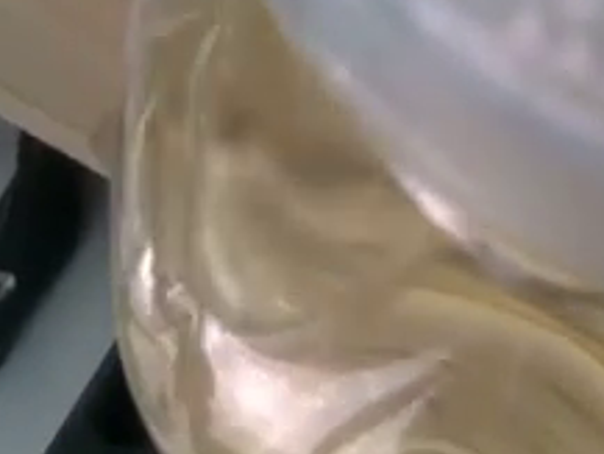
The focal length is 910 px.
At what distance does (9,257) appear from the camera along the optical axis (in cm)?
184.4

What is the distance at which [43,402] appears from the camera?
70.37 inches

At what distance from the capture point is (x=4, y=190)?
1.802 m

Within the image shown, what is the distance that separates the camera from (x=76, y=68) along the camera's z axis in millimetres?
760

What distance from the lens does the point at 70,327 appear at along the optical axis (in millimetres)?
1828

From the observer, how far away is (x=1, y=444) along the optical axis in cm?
180.9

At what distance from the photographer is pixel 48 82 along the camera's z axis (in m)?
0.757
